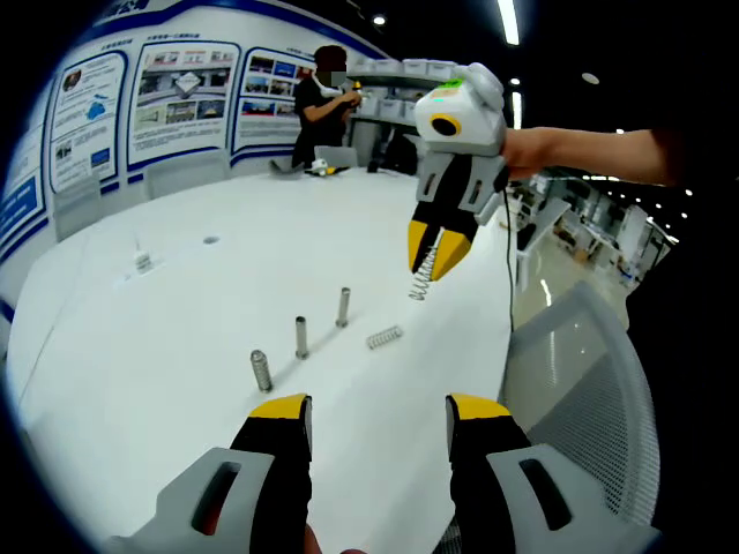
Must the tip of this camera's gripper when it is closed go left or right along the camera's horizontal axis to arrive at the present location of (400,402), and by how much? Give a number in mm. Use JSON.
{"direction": "right", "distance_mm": 24}

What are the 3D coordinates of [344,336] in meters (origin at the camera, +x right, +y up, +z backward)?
(-0.039, -0.070, -0.309)

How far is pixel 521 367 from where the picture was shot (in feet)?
1.048

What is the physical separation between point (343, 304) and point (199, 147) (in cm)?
214.4

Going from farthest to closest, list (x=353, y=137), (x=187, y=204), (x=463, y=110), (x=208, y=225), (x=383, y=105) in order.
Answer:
(x=353, y=137), (x=383, y=105), (x=187, y=204), (x=208, y=225), (x=463, y=110)

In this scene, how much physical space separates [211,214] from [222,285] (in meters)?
0.365

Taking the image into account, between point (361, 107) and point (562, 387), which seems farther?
point (361, 107)

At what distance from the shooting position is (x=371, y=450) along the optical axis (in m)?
0.191

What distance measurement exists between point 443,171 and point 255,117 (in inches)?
93.89

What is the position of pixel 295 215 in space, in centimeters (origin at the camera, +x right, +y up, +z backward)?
(-21.8, 18.4, -62.7)

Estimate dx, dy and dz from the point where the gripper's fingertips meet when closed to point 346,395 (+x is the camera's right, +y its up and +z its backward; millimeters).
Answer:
(-33, -61, -123)

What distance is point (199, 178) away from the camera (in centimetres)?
80.4

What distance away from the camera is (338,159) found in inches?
59.82

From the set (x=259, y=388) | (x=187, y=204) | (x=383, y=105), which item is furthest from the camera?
(x=383, y=105)

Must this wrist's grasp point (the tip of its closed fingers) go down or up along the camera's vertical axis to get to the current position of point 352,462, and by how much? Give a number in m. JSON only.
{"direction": "down", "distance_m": 0.104}

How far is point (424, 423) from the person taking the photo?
8.80 inches

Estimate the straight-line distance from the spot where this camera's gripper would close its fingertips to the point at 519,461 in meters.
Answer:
0.078

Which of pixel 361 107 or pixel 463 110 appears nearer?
pixel 463 110

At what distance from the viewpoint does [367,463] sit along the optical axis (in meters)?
0.178

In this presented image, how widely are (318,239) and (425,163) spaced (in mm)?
351

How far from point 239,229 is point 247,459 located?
0.565m

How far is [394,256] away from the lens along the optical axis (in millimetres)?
523

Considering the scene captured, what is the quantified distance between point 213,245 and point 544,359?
0.636m

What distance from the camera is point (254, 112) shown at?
5.460 feet

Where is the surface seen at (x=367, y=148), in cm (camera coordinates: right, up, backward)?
(-9.6, 186.9, -304.9)

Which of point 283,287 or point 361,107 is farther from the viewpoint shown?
point 361,107

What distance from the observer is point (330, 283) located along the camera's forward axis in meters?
0.401
